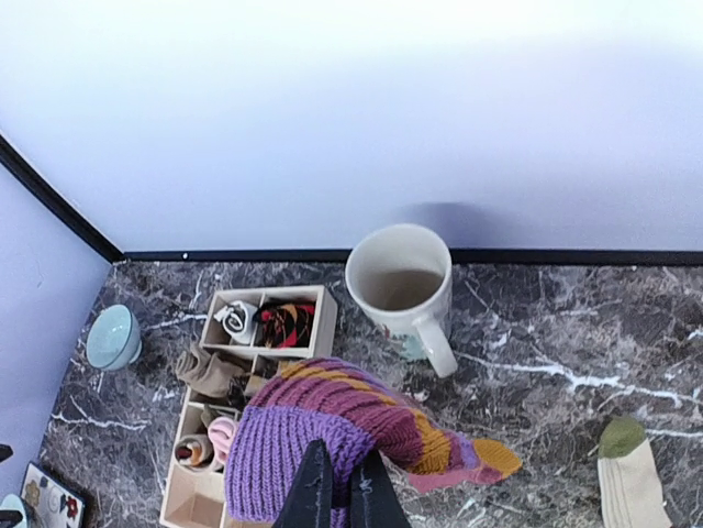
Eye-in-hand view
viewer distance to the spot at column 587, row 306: 37.1 centimeters
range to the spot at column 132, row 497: 40.3 centimeters
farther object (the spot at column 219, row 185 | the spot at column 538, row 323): the spot at column 219, row 185
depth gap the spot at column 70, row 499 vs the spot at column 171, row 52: 8.9 centimeters
